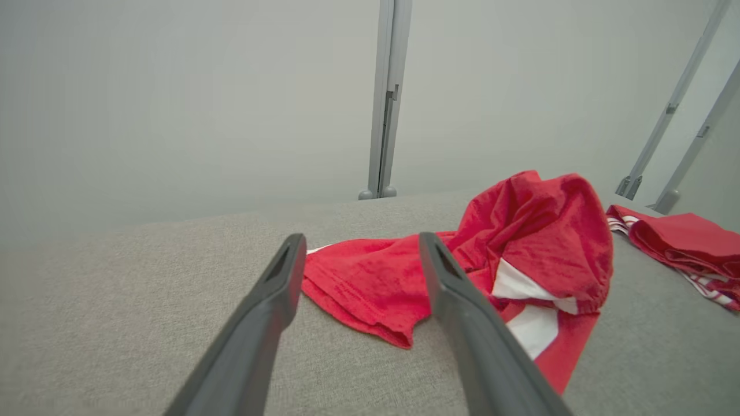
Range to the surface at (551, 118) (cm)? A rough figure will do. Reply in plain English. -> Roughly 82 cm.
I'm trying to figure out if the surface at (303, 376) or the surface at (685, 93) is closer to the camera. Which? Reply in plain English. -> The closer one is the surface at (303, 376).
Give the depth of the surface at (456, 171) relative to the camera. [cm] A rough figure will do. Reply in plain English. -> The surface at (456, 171) sits about 83 cm away.
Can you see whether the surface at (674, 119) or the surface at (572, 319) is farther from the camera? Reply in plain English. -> It's the surface at (674, 119).
